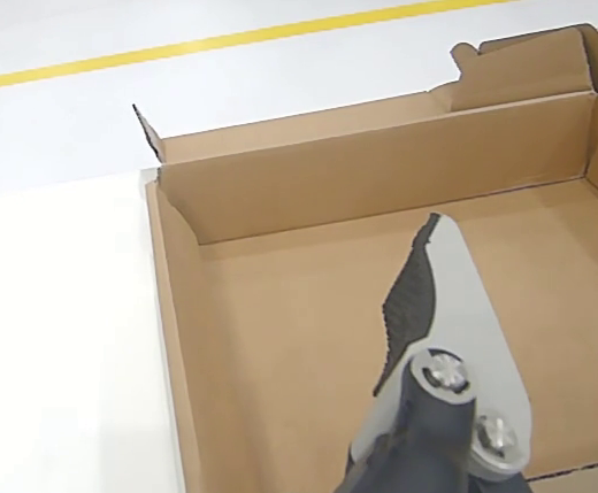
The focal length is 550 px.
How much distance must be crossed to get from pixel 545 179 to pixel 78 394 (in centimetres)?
36.4

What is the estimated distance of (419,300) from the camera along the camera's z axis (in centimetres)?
11.4

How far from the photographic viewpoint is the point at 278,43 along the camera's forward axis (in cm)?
207.2

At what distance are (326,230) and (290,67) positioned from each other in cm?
166.9

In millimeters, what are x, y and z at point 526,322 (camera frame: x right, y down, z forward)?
(129, 43, 374)

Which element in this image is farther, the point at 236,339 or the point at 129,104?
the point at 129,104

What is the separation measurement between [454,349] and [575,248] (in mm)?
350

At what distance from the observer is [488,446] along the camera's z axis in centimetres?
9.2

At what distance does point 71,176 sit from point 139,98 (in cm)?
43.6

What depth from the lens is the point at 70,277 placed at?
0.394 meters

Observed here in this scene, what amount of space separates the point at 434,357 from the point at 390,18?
2.293 metres

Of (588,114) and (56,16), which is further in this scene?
(56,16)

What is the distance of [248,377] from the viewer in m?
0.335

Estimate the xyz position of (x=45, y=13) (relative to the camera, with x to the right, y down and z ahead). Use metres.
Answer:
(-1.158, -1.105, 2.318)

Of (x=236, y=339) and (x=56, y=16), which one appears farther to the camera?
(x=56, y=16)

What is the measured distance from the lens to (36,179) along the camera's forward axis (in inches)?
61.18

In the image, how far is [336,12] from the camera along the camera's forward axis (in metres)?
2.240

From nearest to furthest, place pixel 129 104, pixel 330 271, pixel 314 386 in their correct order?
1. pixel 314 386
2. pixel 330 271
3. pixel 129 104

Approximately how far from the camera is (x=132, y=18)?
7.340 ft

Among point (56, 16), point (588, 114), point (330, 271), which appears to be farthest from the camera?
point (56, 16)

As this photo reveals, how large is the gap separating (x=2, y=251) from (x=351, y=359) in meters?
0.273

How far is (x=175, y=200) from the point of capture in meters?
0.387

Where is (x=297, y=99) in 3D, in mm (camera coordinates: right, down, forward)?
(1, -482, 1847)
